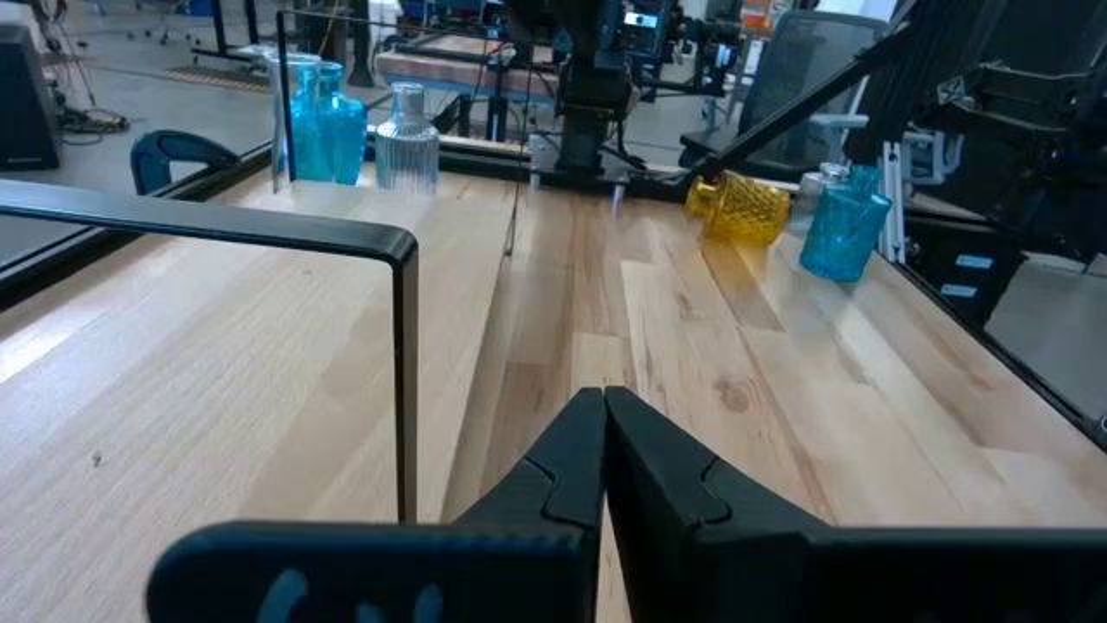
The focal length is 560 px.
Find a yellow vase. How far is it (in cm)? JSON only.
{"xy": [739, 206], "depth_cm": 61.1}
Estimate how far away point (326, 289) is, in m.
0.342
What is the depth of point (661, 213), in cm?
67.8
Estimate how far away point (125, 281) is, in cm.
40.0
